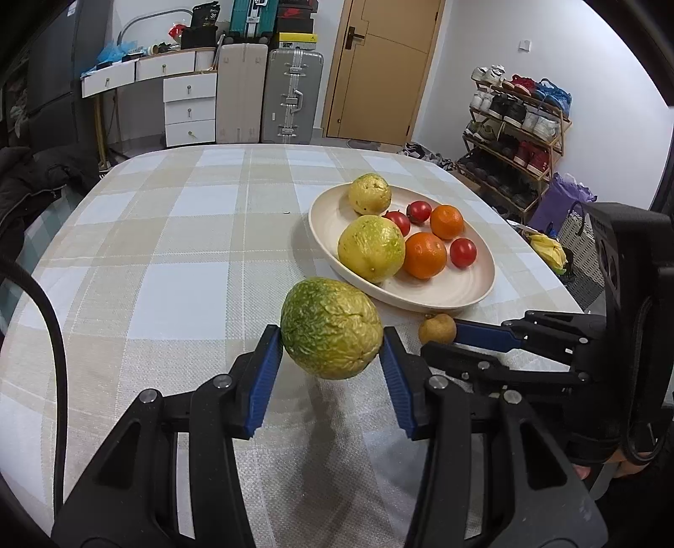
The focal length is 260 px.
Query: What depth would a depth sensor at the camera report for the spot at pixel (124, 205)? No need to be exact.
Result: Approx. 246 millimetres
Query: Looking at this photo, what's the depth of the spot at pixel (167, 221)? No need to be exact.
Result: Approx. 236 millimetres
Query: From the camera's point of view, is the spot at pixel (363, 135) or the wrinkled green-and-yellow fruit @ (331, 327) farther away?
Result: The spot at pixel (363, 135)
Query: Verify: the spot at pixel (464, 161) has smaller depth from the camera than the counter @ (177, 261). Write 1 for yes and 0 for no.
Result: 0
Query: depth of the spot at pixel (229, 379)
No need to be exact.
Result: Approx. 78 millimetres
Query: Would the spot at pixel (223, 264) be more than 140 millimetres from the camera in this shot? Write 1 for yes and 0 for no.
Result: 1
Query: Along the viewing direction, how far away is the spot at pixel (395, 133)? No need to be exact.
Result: Approx. 2292 millimetres
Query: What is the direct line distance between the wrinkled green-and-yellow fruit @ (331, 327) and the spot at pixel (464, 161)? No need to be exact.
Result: Approx. 1894 millimetres
